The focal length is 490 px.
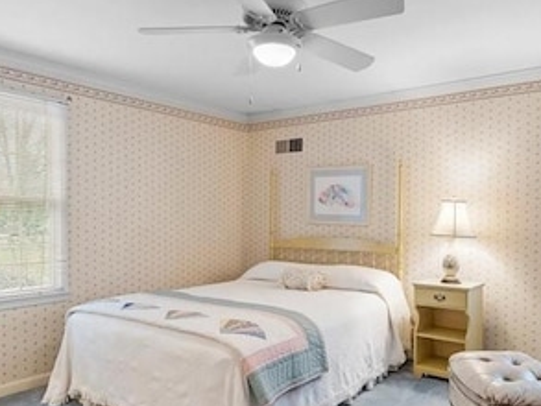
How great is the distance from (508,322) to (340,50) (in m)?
2.71

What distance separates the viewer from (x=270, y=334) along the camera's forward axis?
2.84m

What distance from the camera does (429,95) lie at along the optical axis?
14.3 ft

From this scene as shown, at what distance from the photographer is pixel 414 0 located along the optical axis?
8.83 feet

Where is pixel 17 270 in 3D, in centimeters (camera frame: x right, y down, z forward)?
(-190, 52, 382)

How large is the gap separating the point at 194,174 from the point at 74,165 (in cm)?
128

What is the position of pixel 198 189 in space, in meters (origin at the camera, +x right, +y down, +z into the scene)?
(-0.73, -0.13, 5.12)

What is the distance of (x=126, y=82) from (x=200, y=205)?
142 centimetres

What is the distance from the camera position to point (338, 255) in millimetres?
4941

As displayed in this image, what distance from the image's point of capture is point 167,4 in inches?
111

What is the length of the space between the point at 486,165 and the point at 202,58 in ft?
8.17

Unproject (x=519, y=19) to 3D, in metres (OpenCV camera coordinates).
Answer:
(1.52, -1.11, 2.88)

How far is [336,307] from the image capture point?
358 centimetres

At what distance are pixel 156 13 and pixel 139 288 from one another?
8.38 ft

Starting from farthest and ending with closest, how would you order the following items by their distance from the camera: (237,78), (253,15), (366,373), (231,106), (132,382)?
(231,106) > (237,78) > (366,373) > (132,382) > (253,15)

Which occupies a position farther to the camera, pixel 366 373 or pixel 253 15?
pixel 366 373

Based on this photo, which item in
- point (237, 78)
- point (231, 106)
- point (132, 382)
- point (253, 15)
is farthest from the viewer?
point (231, 106)

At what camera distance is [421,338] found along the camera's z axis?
4.04 meters

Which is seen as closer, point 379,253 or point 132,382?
point 132,382

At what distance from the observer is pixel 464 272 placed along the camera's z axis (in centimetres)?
416

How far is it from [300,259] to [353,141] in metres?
1.38

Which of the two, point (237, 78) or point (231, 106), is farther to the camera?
point (231, 106)

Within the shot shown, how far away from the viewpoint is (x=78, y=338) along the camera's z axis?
3451 mm
